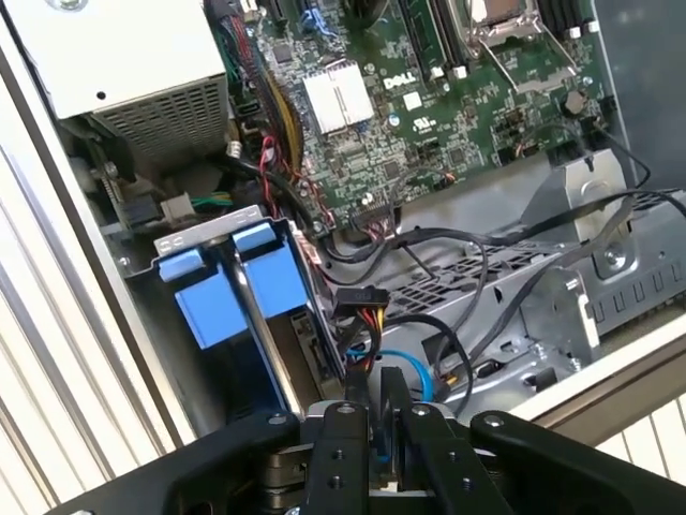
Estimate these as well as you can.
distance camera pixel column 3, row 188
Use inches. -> 11.6 inches.
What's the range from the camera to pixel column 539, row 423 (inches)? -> 8.1 inches.
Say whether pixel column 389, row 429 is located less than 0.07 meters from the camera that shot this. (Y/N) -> N.
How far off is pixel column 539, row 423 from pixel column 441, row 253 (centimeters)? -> 18.1 centimeters.
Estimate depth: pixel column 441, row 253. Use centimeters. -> 36.4 centimeters.
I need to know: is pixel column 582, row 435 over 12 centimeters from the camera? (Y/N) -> Y.
